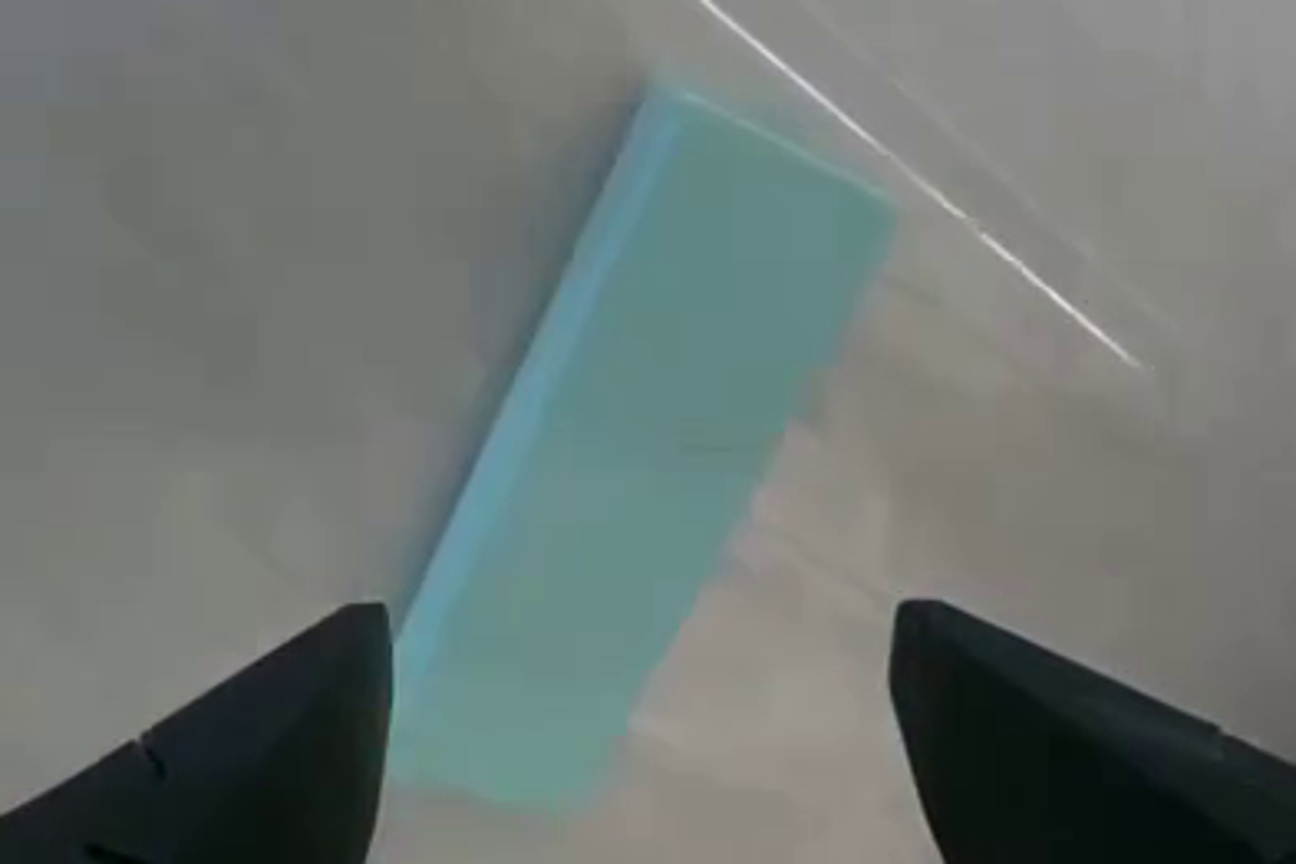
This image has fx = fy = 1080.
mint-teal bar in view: Yes.
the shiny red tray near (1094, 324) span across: Not found.
